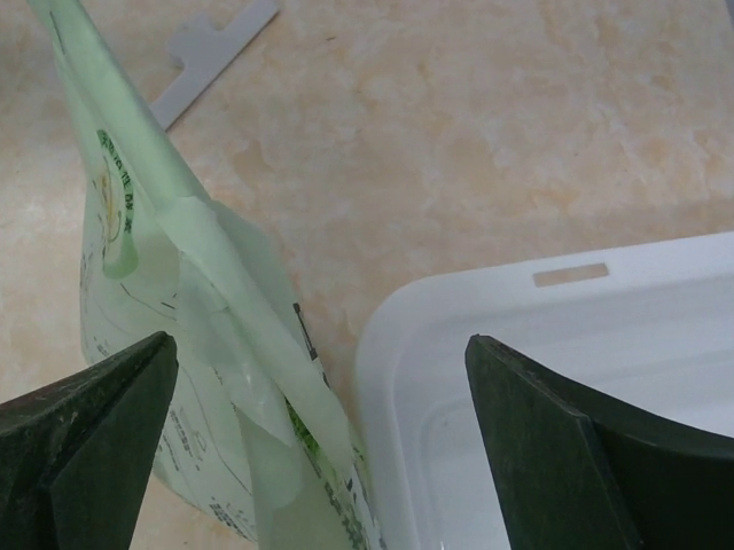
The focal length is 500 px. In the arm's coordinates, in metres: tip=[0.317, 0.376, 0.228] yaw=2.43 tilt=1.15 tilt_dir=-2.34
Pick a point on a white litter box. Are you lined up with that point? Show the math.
White litter box: pixel (679, 321)
Going straight down, the gripper lands at: (291, 388)
Offset right in the picture ≈ 0.293 m
Offset up in the picture ≈ 0.049 m
Picture right, in the arm's axes = (cos(yaw), sin(yaw)) = (cos(2.43), sin(2.43)) = (-0.757, 0.653)
Picture up, in the arm's axes = (-sin(yaw), cos(yaw)) = (-0.653, -0.757)
Move = offset right × picture right + offset up × picture up = 0.293 × (-0.757, 0.653) + 0.049 × (-0.653, -0.757) = (-0.254, 0.154) m
Goal = tip + move = (0.317, 0.376) + (-0.254, 0.154) = (0.063, 0.530) m
Distance to move = √((-0.254)² + 0.154²) = 0.297 m
Lined up (within 0.02 m)? 0.297 ≥ 0.02, so no
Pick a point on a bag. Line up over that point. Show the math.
Bag: pixel (180, 252)
Going straight down, the gripper lands at: (291, 388)
Offset right in the picture ≈ -0.036 m
Offset up in the picture ≈ 0.014 m
Picture right, in the arm's axes = (cos(yaw), sin(yaw)) = (cos(2.43), sin(2.43)) = (-0.757, 0.653)
Picture up, in the arm's axes = (-sin(yaw), cos(yaw)) = (-0.653, -0.757)
Move = offset right × picture right + offset up × picture up = -0.036 × (-0.757, 0.653) + 0.014 × (-0.653, -0.757) = (0.018, -0.034) m
Goal = tip + move = (0.317, 0.376) + (0.018, -0.034) = (0.335, 0.342) m
Distance to move = √(0.018² + (-0.034)²) = 0.038 m
Lined up to begin with (within 0.02 m)? 0.038 ≥ 0.02, so no
